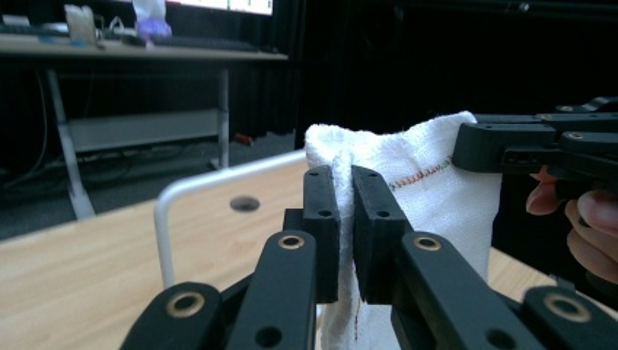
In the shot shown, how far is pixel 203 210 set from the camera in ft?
1.614

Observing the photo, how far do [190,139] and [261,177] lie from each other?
1794 millimetres

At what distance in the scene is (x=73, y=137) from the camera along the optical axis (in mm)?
1421

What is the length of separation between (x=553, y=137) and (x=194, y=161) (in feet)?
6.901

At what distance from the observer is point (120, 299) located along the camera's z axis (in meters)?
0.335

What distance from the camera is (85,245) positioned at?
39.6 centimetres

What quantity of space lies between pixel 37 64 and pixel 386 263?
1073 millimetres

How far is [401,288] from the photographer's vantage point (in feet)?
0.236

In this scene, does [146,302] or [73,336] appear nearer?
[73,336]

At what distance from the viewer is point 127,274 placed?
36.4cm

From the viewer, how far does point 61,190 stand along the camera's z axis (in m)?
1.593

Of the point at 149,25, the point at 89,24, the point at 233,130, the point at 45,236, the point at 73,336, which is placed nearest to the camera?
the point at 73,336

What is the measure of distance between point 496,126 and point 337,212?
0.399 feet

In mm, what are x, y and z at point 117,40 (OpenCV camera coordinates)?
(-743, -524, 1215)

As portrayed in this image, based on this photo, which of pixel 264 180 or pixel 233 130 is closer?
pixel 264 180

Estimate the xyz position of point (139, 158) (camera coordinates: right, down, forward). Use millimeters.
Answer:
(-1081, -109, 2001)

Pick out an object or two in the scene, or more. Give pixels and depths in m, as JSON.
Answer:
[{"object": "towel", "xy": [429, 197], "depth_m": 0.158}]

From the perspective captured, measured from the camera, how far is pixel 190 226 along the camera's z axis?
0.453 metres
